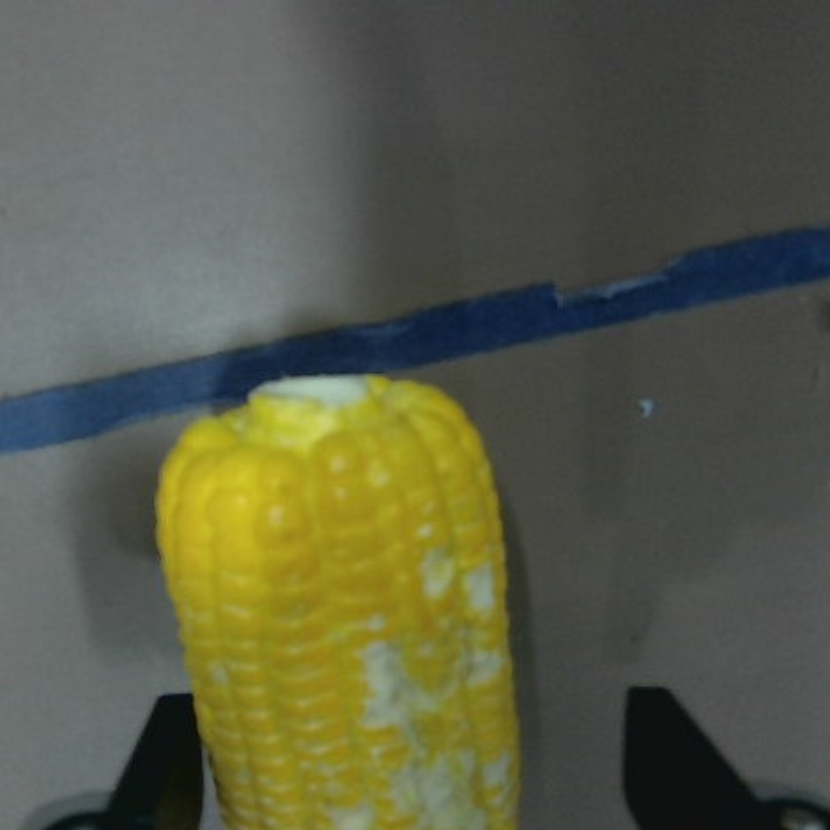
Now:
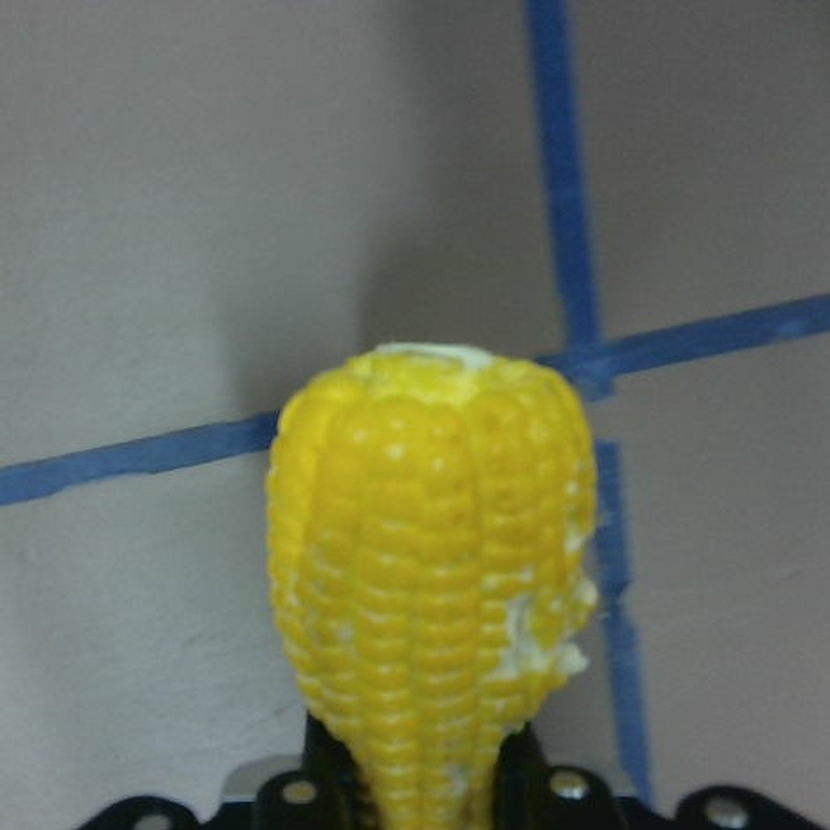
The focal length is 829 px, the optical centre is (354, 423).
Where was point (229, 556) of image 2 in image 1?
hidden
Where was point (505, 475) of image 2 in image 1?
moved
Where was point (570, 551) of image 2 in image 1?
moved
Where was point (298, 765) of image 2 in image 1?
on the gripper
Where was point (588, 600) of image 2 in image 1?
moved
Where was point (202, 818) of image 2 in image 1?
out of view
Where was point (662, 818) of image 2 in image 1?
on the gripper
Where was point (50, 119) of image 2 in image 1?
out of view
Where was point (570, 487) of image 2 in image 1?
moved
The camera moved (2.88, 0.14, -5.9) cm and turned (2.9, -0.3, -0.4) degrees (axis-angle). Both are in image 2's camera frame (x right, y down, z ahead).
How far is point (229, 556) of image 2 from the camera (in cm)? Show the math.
Same point in image 1: hidden, so can't triangulate
Depth: about 22.5 cm
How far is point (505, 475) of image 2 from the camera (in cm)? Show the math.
Same point in image 1: it moved, so can't triangulate
Depth: about 12.5 cm
